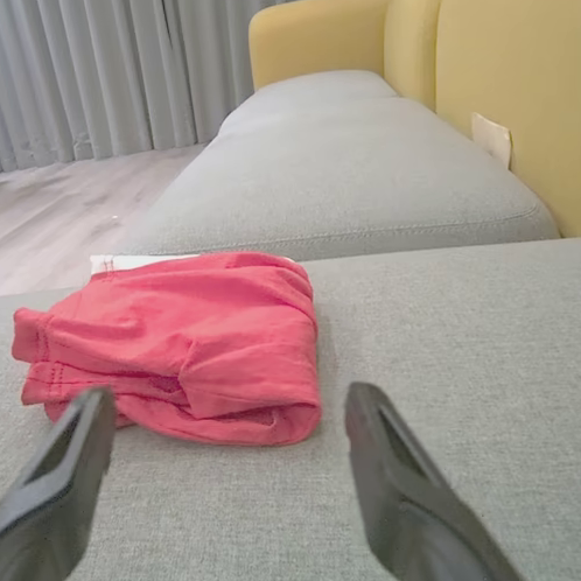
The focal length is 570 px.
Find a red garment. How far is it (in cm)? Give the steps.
Pixel: (184, 352)
Opposite edges: (12, 348), (316, 348)
Span in pixels = 316 - 12 = 304 px
True span ≈ 15.2 cm
Distance = focal length · true span / span in pixels = 570 · 15.2 / 304 = 28.5 cm
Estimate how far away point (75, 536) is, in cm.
8.4
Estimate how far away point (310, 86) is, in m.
2.096
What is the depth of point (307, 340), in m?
0.291
